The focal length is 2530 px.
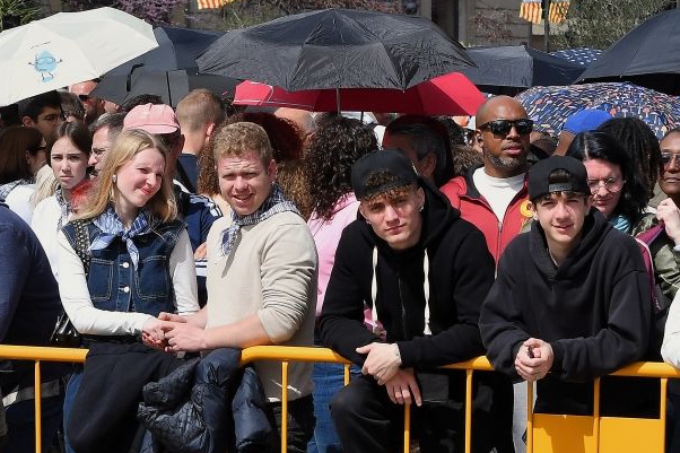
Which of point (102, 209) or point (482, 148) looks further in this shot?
point (482, 148)

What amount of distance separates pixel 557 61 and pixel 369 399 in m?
12.5

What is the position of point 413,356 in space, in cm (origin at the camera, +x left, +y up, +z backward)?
(-23, -41, -805)

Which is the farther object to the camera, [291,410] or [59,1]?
[59,1]

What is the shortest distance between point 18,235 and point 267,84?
11.3 ft

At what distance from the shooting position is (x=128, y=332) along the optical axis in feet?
27.7

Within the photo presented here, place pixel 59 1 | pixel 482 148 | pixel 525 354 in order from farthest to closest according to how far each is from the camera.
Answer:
pixel 59 1 → pixel 482 148 → pixel 525 354

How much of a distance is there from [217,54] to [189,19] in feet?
164

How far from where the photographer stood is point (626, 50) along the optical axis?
47.9ft

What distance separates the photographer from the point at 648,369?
791cm

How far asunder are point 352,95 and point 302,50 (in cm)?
89

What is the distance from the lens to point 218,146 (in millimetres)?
8564

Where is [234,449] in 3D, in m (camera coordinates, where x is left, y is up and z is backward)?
(0.35, -0.74, -8.33)

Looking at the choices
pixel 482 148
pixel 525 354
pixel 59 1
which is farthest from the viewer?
pixel 59 1

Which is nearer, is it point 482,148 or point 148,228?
point 148,228

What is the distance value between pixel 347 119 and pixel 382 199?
56.9 inches

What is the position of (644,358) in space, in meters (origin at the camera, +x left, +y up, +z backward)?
(-0.95, -0.41, -7.97)

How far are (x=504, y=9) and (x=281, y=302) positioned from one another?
68553 millimetres

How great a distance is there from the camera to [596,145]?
890 centimetres

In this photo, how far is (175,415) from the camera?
823 centimetres

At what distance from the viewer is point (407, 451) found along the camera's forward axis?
819 cm

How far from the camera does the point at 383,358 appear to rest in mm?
8044

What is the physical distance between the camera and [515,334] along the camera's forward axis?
7957 mm
